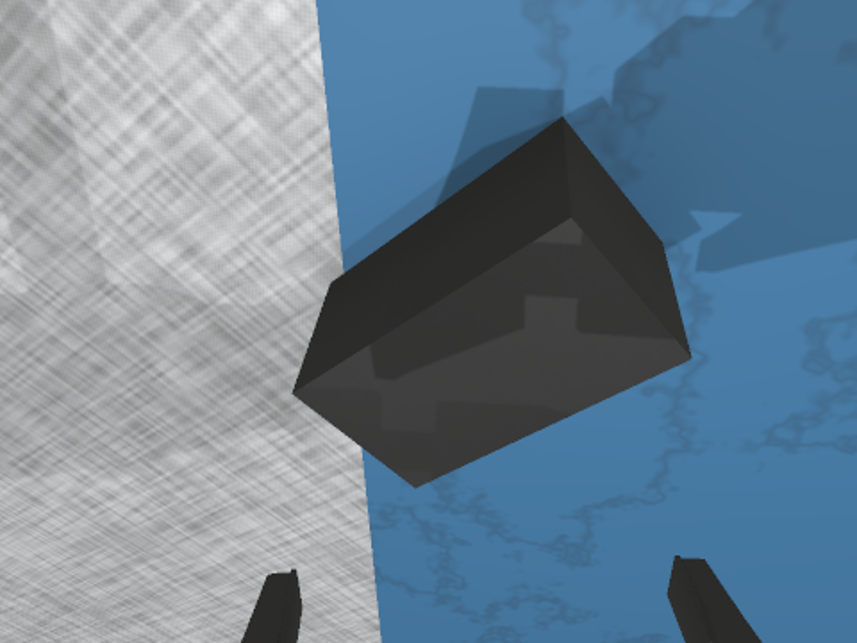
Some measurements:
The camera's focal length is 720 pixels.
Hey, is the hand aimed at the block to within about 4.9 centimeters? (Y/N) Y.
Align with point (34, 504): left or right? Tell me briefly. Relative to my fingers, point (34, 504) is on my left.
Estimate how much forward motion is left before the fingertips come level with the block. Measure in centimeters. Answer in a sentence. Counting only the direction the gripper points, the block is ahead of the jaw tips by 4.3 centimeters.
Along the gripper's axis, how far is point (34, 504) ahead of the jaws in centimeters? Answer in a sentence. Along the gripper's pointing direction, point (34, 504) lies ahead of the fingertips by 14.1 centimeters.
